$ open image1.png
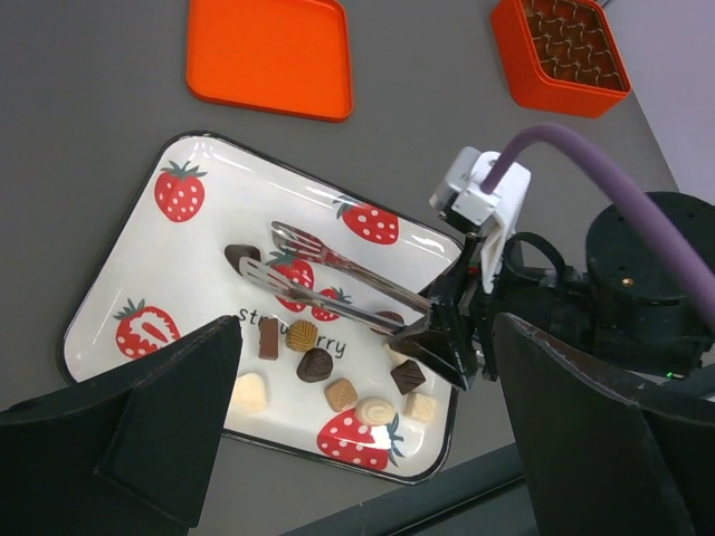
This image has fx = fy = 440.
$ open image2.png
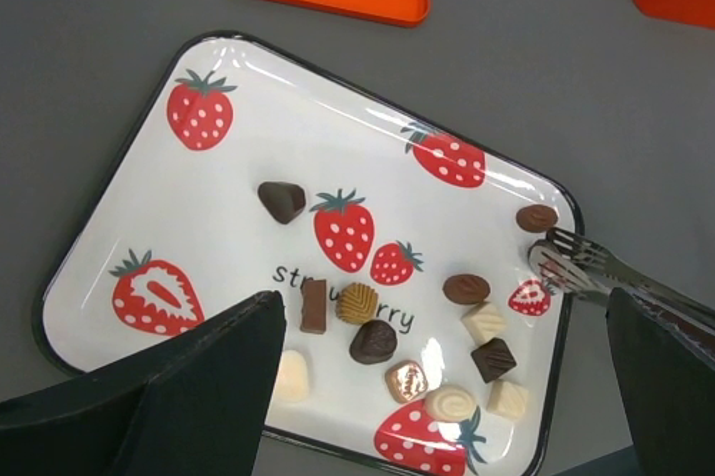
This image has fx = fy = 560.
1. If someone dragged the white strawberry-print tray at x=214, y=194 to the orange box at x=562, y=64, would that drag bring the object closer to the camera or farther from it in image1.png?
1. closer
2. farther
2.
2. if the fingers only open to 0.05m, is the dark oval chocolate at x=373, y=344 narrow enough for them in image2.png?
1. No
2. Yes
2.
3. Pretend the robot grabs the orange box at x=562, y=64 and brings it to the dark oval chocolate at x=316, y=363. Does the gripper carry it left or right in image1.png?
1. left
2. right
1.
